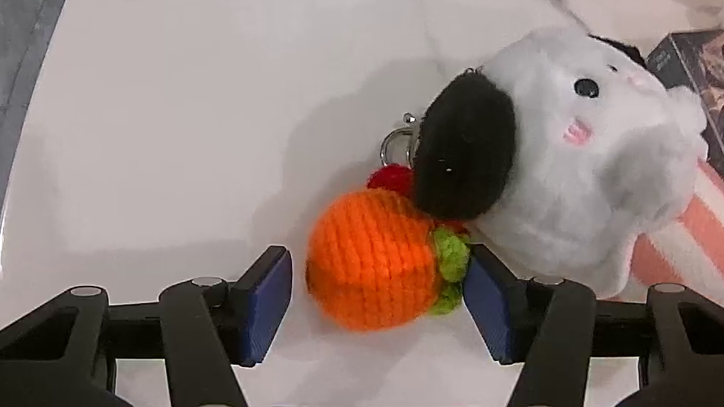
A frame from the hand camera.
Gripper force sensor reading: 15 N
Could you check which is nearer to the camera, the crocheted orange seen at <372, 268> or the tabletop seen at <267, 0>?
Of the crocheted orange seen at <372, 268> and the tabletop seen at <267, 0>, the lower depth value goes to the crocheted orange.
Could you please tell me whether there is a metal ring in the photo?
Yes, there is a metal ring in the photo.
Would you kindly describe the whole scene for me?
A black gripper with blue pads reaches over a pale, glossy surface, with an orange knitted ball between its jaws. Beside the ball lies a white plush toy with black ears and a pink mouth. Part of a pink-and-white striped item and a dark box can be seen at the right edge.
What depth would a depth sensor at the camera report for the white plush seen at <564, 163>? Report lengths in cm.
In camera coordinates, the white plush seen at <564, 163> has a depth of 13.4 centimeters.
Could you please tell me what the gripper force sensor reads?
The gripper force sensor reads 15 N.
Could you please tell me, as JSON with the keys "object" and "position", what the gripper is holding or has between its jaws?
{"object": "orange knitted ball with green and red parts", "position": "between the jaws"}
